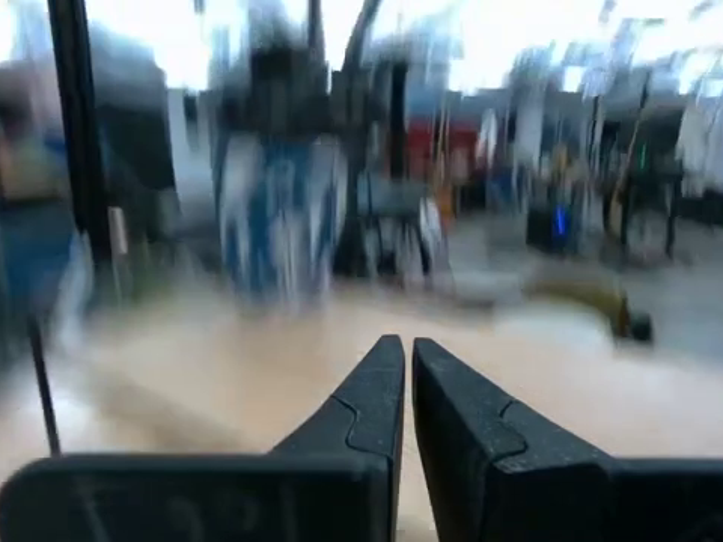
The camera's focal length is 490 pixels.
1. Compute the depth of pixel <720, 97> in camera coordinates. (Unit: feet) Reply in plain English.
Seen from the camera, pixel <720, 97> lies at a depth of 12.3 feet.
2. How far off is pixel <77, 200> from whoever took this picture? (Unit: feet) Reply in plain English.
The camera depth at pixel <77, 200> is 2.3 feet.
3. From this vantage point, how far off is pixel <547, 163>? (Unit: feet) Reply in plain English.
In this image, the depth of pixel <547, 163> is roughly 13.3 feet.
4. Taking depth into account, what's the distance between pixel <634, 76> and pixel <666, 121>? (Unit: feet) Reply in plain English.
Measured in 3D, the distance from pixel <634, 76> to pixel <666, 121> is 1.5 feet.
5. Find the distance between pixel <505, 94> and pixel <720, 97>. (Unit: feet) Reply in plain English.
The distance of pixel <505, 94> from pixel <720, 97> is about 5.3 feet.
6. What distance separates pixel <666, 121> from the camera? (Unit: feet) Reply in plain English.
Pixel <666, 121> has a depth from the camera of 12.6 feet.
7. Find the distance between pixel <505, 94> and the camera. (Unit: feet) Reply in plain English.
The estimated depth of pixel <505, 94> from the camera is 12.8 feet.
